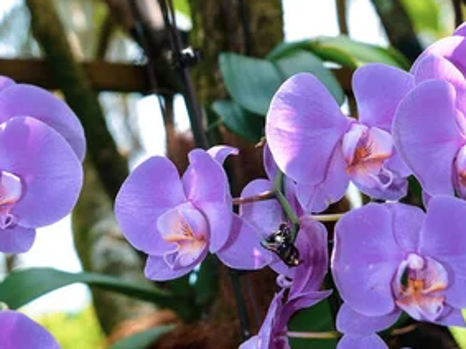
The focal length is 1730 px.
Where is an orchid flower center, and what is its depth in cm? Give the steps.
Pixel: (368, 155)
Opposite edges: (359, 122), (376, 188)
Apparent size = sqrt((376 - 359)**2 + (188 - 122)**2) = 68 px
True size ~ 3.3 cm
Distance from the camera = focal length * true size / apparent size = 1730 * 3.3 / 68 = 84.0 cm
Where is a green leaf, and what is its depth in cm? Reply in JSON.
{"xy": [58, 279], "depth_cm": 117.9}
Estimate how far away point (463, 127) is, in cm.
82.7
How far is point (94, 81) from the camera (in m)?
1.589
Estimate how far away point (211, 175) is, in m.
0.866
